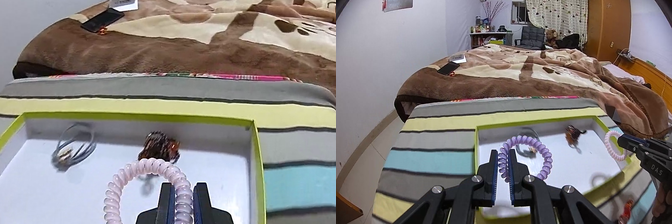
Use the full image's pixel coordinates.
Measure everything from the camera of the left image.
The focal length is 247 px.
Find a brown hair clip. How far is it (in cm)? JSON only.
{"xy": [158, 145], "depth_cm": 22.1}
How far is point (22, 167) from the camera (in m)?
0.238
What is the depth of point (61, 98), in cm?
34.3
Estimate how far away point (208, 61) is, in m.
0.519
